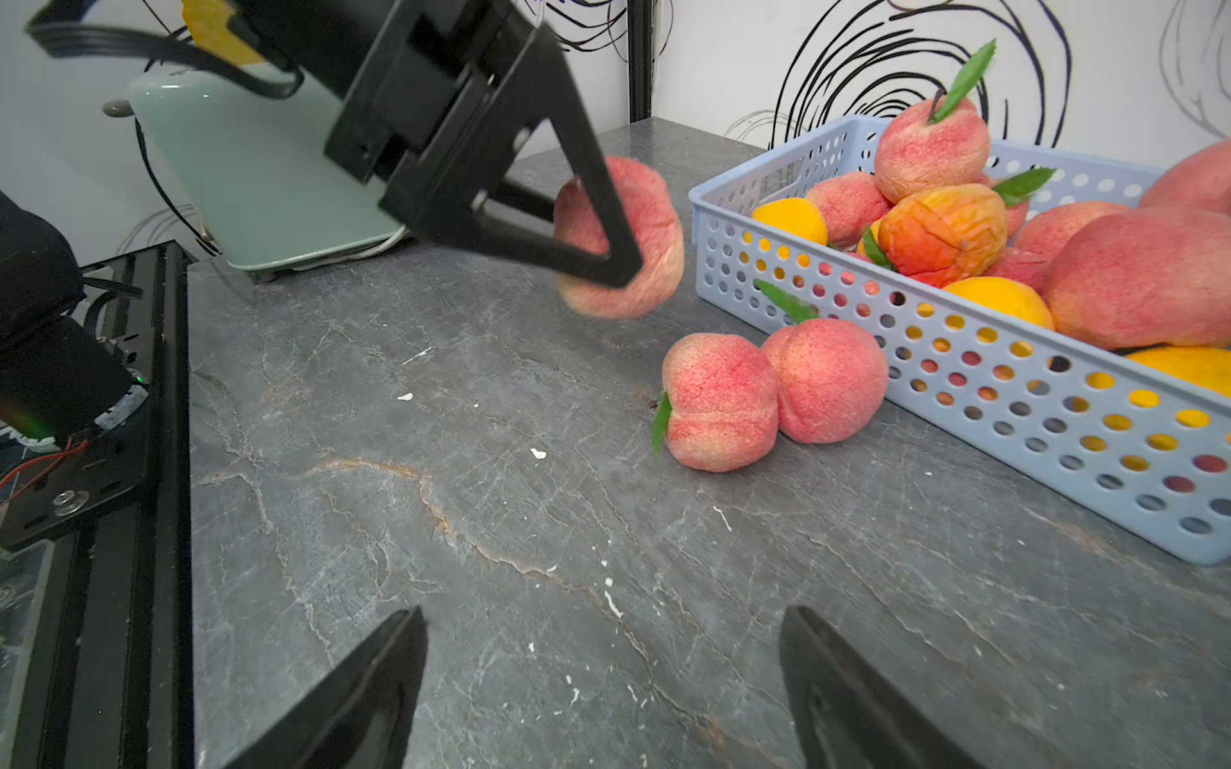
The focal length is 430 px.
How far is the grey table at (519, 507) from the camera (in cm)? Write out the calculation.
Real size ~ 50.6 cm
Opposite edges: (192, 507), (1080, 507)
Size in the image = 1080 - 192 = 888 px
Depth = focal length * real size / size in the image = 430 * 50.6 / 888 = 24.5 cm
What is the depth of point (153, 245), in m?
0.52
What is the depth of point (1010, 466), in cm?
24.6
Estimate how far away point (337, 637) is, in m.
0.21
